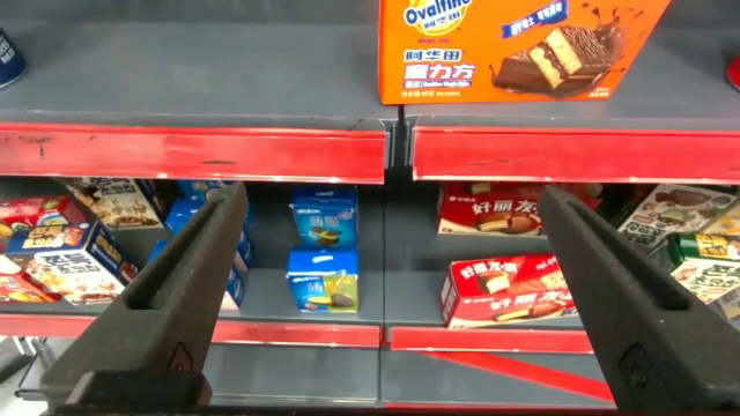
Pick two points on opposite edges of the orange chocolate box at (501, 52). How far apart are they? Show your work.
True size ≈ 17.5 cm
Edge pixels: (378, 52), (638, 52)
Size in pixels = 638 − 378 = 260 px
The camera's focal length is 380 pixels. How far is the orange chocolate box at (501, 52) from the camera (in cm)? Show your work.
Depth = focal length × true size / size in pixels = 380 × 17.5 / 260 = 25.6 cm
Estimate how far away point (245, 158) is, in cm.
28.4
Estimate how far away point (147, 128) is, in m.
0.28
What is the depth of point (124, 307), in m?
0.07
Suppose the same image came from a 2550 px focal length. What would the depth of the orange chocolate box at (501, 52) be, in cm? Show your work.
Depth = focal length × true size / size in pixels = 2550 × 17.5 / 260 = 171.6 cm
